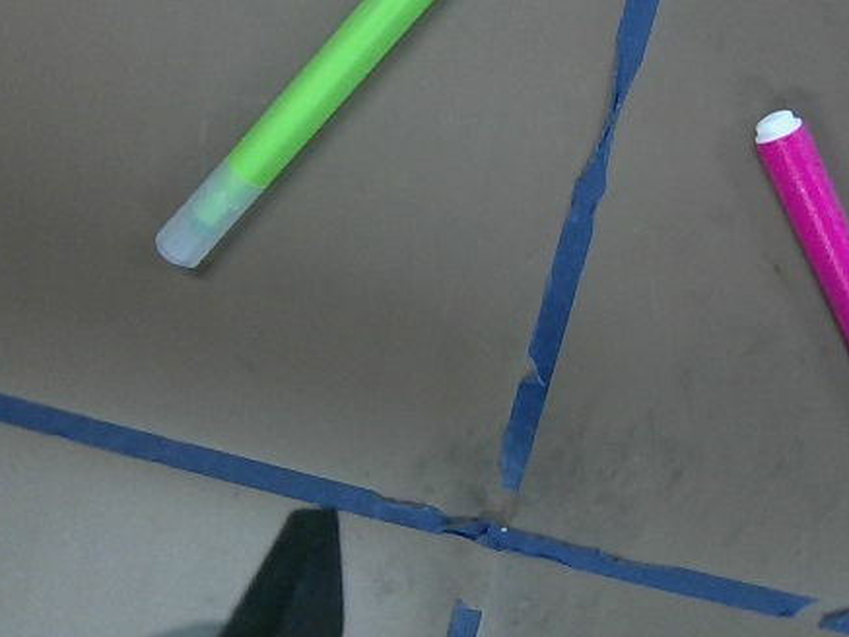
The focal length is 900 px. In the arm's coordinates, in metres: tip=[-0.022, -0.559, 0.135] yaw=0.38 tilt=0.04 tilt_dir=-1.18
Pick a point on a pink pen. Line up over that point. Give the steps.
Pink pen: pixel (787, 152)
Where the gripper would land: (581, 328)
Offset right in the picture ≈ 0.063 m
Offset up in the picture ≈ 0.058 m
Picture right, in the arm's axes = (cos(yaw), sin(yaw)) = (cos(0.38), sin(0.38)) = (0.929, 0.371)
Picture up, in the arm's axes = (-sin(yaw), cos(yaw)) = (-0.371, 0.929)
Move = offset right × picture right + offset up × picture up = 0.063 × (0.929, 0.371) + 0.058 × (-0.371, 0.929) = (0.037, 0.077) m
New position = tip + move = (-0.022, -0.559) + (0.037, 0.077) = (0.015, -0.482) m
Distance to move = √(0.037² + 0.077²) = 0.085 m
Lined up to begin with (within 0.02 m)? 0.085 ≥ 0.02, so no
